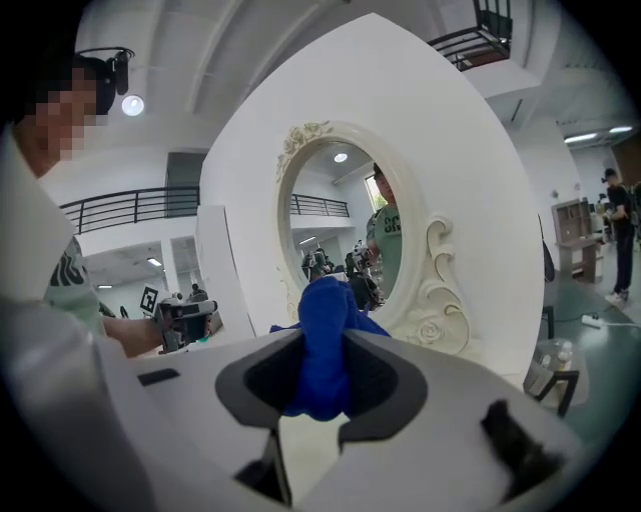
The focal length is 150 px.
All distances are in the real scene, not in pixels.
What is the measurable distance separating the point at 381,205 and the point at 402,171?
0.305 feet

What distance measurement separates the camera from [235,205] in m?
1.056

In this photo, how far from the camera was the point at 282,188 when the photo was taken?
55.9cm

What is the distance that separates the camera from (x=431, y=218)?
0.249m

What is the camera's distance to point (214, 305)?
291mm

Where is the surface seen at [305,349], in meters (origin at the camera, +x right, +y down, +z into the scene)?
(-0.012, 0.065, 0.094)

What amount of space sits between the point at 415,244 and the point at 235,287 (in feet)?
4.776

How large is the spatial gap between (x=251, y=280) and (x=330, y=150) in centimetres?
97.4

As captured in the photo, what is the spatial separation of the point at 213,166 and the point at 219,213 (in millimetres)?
1024

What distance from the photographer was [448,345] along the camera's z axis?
0.811ft

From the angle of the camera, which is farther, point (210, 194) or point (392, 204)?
point (210, 194)

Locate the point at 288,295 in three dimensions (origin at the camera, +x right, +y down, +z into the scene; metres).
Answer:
(-0.150, 0.176, 0.649)

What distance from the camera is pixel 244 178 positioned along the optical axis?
87.6 centimetres

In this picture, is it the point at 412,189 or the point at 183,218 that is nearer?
the point at 412,189

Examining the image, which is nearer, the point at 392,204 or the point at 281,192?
the point at 392,204

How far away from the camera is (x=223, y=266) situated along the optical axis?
1245 millimetres

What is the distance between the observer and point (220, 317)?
1144 mm

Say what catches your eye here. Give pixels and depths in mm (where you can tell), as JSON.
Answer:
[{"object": "oval mirror", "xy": [346, 236]}, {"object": "cloth", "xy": [326, 346], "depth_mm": 93}]
